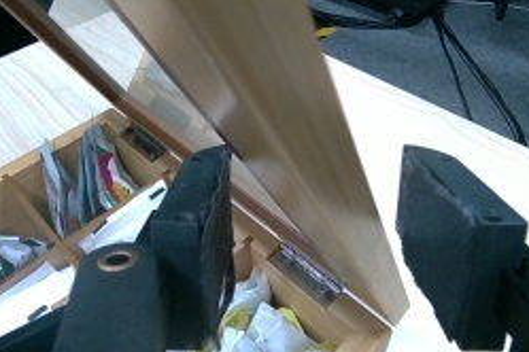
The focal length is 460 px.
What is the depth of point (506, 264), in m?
0.072
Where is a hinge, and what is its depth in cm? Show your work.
Pixel: (321, 287)
Edge pixels: (277, 252), (334, 297)
Apparent span = √((334 - 277)² + (297 - 252)²) = 73 px
True span ≈ 3.6 cm
Distance = focal length · true span / apparent span = 460 · 3.6 / 73 = 22.7 cm
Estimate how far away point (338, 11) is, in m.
1.773
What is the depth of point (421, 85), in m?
1.480
